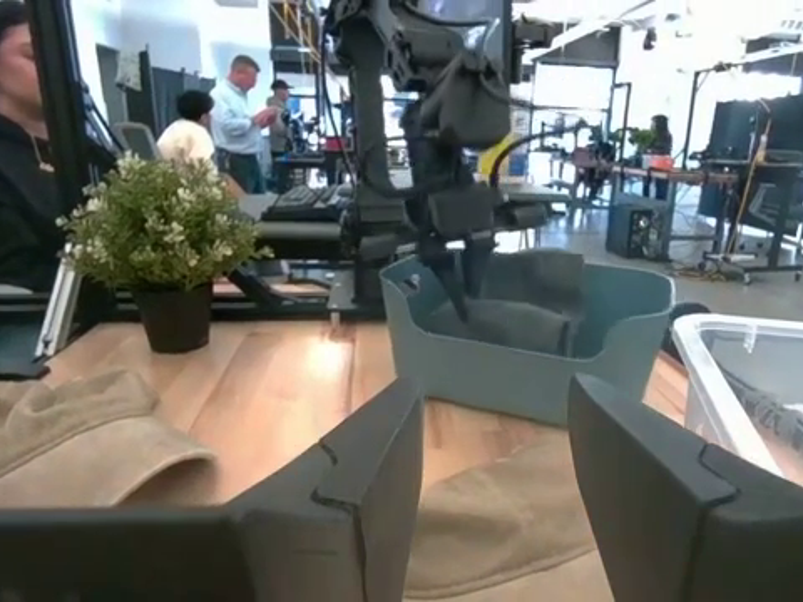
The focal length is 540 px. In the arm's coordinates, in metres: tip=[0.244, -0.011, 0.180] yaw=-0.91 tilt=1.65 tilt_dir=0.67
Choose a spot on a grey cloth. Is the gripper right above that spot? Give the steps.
Grey cloth: at (537, 323)
Spot straight below the gripper: below the picture
Offset right in the picture ≈ 0.076 m
Offset up in the picture ≈ 0.387 m
Picture right, in the arm's axes = (cos(yaw), sin(yaw)) = (cos(-0.91), sin(-0.91)) = (0.614, -0.790)
Picture up, in the arm's axes = (-sin(yaw), cos(yaw)) = (0.790, 0.614)
Move = offset right × picture right + offset up × picture up = 0.076 × (0.614, -0.790) + 0.387 × (0.790, 0.614) = (0.352, 0.178) m
New position = tip + move = (0.244, -0.011) + (0.352, 0.178) = (0.596, 0.167) m
Length of the move = √(0.352² + 0.178²) = 0.394 m
Lined up (within 0.02 m)? 0.394 ≥ 0.02, so no
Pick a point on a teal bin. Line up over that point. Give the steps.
Teal bin: at (527, 378)
Spot straight below the gripper: below the picture
Offset right in the picture ≈ 0.063 m
Offset up in the picture ≈ 0.342 m
Picture right, in the arm's axes = (cos(yaw), sin(yaw)) = (cos(-0.91), sin(-0.91)) = (0.614, -0.790)
Picture up, in the arm's axes = (-sin(yaw), cos(yaw)) = (0.790, 0.614)
Move = offset right × picture right + offset up × picture up = 0.063 × (0.614, -0.790) + 0.342 × (0.790, 0.614) = (0.309, 0.160) m
New position = tip + move = (0.244, -0.011) + (0.309, 0.160) = (0.553, 0.149) m
Length of the move = √(0.309² + 0.160²) = 0.348 m
Lined up to begin with (within 0.02 m)? 0.348 ≥ 0.02, so no
